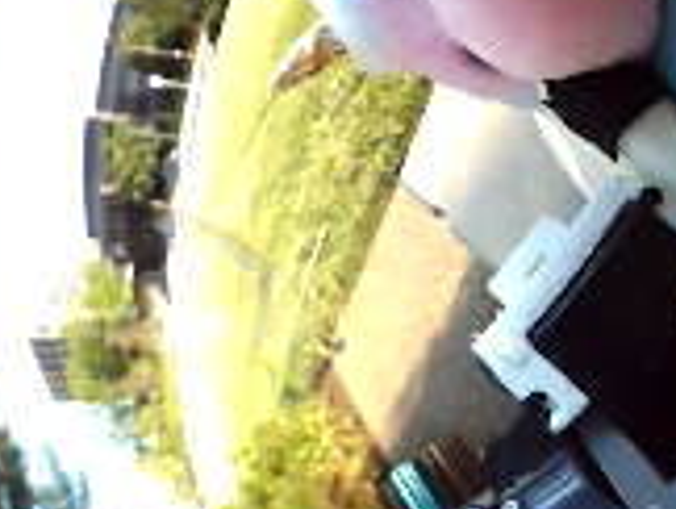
Work out how far point <461, 110> is from point <477, 281>. (in cm)
=> 77.3 centimetres
So how far away from us is point <461, 156> in this picture? (in cm)
=> 51.5 centimetres
what's the real distance point <402, 256> to point <461, 156>
(in cm)
=> 101.0 centimetres
What's the distance to point <461, 110> from the camera position? (in cm)
=> 50.6 centimetres
distance camera point <273, 431>
(in cm)
=> 197.5 centimetres
